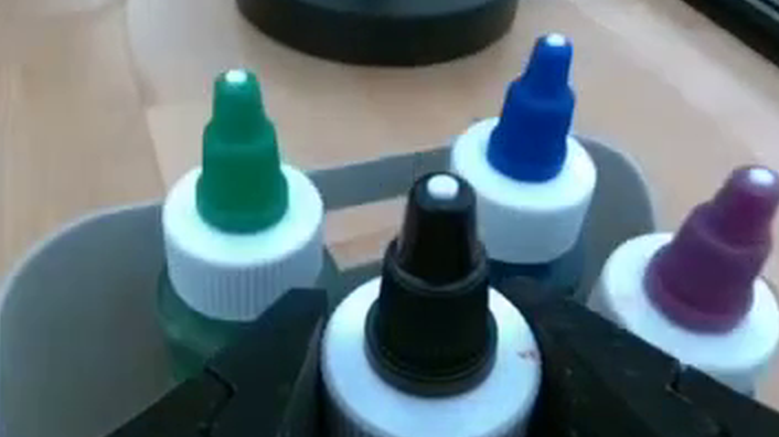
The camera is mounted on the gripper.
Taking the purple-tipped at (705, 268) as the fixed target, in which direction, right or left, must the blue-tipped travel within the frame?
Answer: Right.
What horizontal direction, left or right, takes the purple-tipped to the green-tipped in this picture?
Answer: Left.
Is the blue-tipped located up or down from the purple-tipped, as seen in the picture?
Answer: Up.
